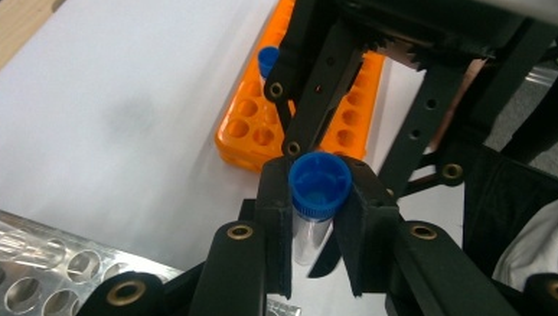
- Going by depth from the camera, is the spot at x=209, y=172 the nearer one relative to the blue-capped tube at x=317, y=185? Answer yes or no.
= no
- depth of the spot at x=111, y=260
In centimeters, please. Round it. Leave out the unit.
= 19
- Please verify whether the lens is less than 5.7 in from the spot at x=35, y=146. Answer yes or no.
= no
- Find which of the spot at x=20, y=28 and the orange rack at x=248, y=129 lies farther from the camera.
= spot at x=20, y=28
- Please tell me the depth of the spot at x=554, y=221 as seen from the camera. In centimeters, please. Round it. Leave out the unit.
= 37
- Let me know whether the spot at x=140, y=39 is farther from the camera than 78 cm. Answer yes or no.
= no
